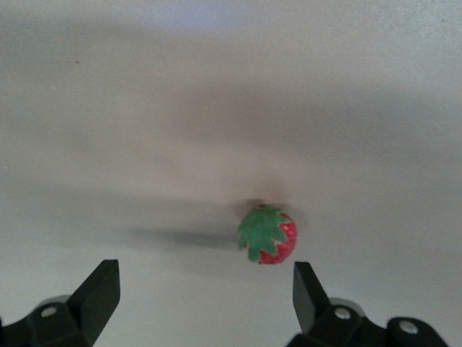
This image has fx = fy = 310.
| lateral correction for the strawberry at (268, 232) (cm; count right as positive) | 3.1 |
